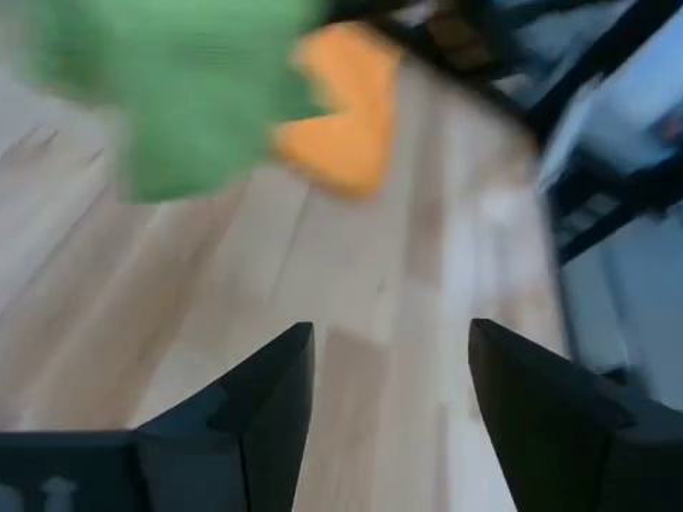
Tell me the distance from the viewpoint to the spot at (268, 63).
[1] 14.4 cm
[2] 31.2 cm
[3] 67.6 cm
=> 1
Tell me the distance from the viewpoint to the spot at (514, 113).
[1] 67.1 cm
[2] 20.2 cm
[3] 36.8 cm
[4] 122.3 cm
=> 1
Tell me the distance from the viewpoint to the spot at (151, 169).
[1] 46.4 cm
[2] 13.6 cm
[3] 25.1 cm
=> 2
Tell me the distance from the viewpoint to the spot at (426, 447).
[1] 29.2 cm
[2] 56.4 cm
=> 1
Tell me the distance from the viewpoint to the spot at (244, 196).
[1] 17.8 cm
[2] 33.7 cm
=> 2
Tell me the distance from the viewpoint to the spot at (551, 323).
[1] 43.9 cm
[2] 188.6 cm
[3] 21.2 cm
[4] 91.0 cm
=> 1
